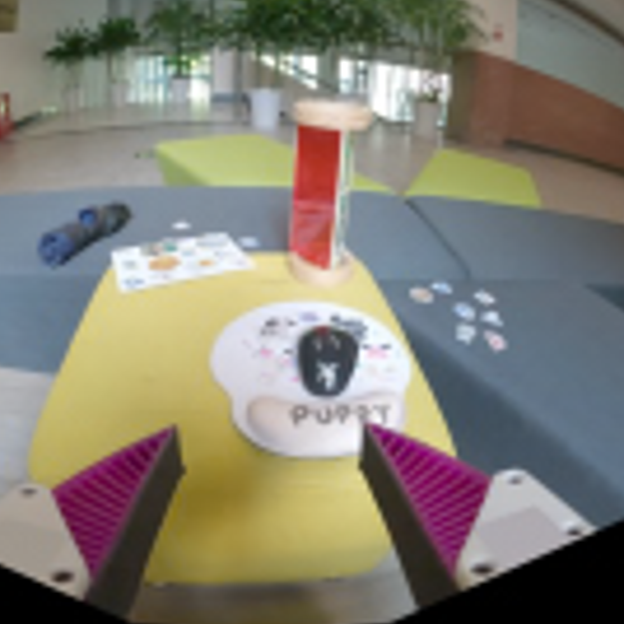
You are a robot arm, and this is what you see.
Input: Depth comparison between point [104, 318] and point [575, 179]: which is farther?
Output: Point [575, 179], by depth.
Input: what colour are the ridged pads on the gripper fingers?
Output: they're a purple-magenta colour.
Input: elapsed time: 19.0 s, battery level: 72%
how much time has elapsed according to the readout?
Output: the elapsed time is 19.0 s.
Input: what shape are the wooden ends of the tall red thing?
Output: they're round, like flat discs.
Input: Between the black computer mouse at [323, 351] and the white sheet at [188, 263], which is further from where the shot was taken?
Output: That would be the white sheet.
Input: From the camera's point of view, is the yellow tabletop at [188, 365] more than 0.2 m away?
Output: yes
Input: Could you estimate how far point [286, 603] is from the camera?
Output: Point [286, 603] sits about 0.54 m away.
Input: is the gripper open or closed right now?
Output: it's open
